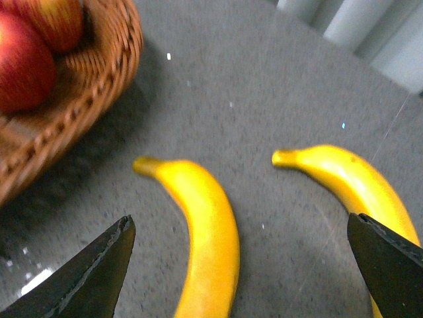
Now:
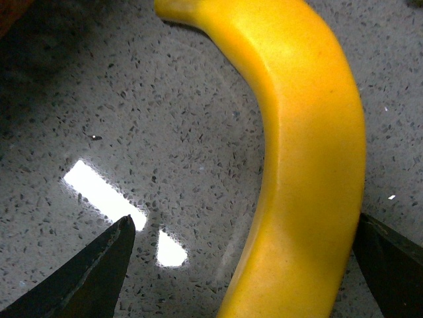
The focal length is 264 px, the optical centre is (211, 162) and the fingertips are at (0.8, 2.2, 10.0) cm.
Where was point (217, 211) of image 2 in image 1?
[157, 292]
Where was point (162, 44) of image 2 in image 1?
[133, 185]
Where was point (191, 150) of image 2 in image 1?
[144, 251]
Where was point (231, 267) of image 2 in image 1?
out of view
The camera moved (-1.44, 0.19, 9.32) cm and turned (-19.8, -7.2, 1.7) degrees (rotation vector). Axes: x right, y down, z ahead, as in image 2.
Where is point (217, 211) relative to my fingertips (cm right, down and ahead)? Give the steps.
Match in image 1: (157, 292)
Lens distortion: small
Corrected for the turn = (157, 292) rotated by (19.8, 7.2, -1.7) degrees = (197, 191)
Shift in x = 197 - 217 = -20 px
Pixels from centre = 197 - 211 = -14 px
Depth = (focal length * move right - pixels from centre * move ahead) / shift = (264 * (-1.44) - (-14) * 9.32) / (-20) = (-380.16 - (-130.48)) / (-20) = -249.68 / (-20) = 12.5 cm
Right of the camera = (x - centre x) * depth / focal length = (217 - 211) * 12.5 / 264 = 0.3 cm
Down from the camera = (y - centre y) * depth / focal length = (211 - 162) * 12.5 / 264 = 2.3 cm
Offset = (right, down, depth) - fingertips = (0.3, 2.3, 12.5) - (0.8, 2.2, 10.0) = (-0.5, 0.1, 2.5) cm
Between the fingers? no
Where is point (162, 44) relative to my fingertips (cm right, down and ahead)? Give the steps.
Match in image 1: (133, 185)
Lens distortion: small
Corrected for the turn = (133, 185) rotated by (19.8, 7.2, -1.7) degrees = (166, 95)
Shift in y = 95 - 44 = 51 px
Pixels from centre = 95 - 162 = -67 px
Depth = (focal length * move down - pixels from centre * move ahead) / shift = (264 * 0.19 - (-67) * 9.32) / 51 = (50.16 - (-624.44)) / 51 = 674.6 / 51 = 13.2 cm
Right of the camera = (x - centre x) * depth / focal length = (162 - 211) * 13.2 / 264 = -2.4 cm
Down from the camera = (y - centre y) * depth / focal length = (44 - 162) * 13.2 / 264 = -5.9 cm
Offset = (right, down, depth) - fingertips = (-2.4, -5.9, 13.2) - (0.8, 2.2, 10.0) = (-3.2, -8.1, 3.2) cm
Between the fingers? no
